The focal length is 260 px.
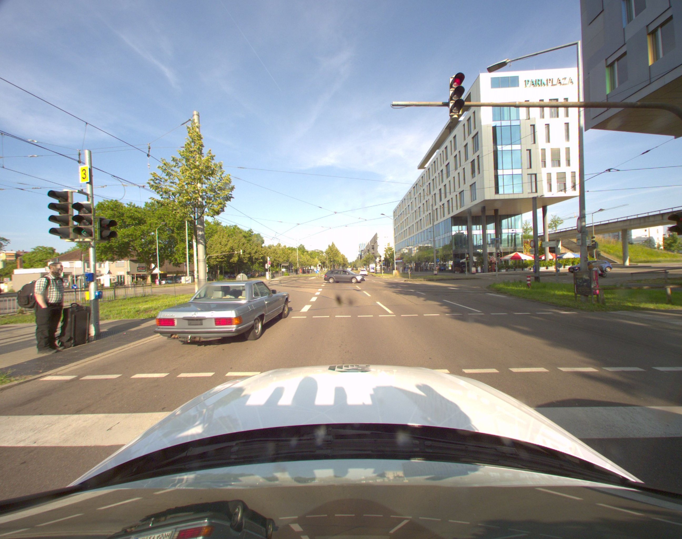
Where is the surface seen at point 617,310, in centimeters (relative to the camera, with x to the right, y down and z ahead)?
(854, 130, 801)

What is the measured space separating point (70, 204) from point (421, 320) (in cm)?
909

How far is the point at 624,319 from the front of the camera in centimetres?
686

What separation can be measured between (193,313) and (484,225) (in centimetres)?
4429

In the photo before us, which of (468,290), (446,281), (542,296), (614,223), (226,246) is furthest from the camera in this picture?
(226,246)

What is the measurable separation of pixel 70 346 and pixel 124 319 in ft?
12.7

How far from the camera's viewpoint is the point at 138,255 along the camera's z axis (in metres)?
49.3

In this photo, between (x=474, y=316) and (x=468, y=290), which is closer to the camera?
(x=474, y=316)

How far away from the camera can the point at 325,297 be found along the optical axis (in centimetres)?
1370

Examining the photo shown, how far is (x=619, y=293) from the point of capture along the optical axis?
10.8m

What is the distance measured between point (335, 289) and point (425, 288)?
20.6 ft

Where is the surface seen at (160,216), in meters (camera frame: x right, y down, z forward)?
(-33.65, -9.19, 46.29)

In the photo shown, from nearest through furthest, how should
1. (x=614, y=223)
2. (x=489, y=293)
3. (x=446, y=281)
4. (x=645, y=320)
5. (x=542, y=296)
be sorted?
(x=645, y=320)
(x=542, y=296)
(x=489, y=293)
(x=446, y=281)
(x=614, y=223)

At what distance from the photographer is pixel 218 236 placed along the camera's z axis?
56.4 meters

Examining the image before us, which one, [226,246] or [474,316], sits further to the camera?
[226,246]

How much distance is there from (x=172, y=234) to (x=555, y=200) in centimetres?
6972

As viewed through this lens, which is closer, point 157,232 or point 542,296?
point 542,296

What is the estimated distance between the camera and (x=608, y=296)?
33.6 feet

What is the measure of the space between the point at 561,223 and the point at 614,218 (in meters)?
21.2

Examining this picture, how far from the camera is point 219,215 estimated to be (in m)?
9.91

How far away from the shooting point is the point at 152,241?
44.2 meters

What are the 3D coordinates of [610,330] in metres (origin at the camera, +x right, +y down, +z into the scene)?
(6.06, 1.41, 5.84)

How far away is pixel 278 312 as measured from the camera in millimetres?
7239
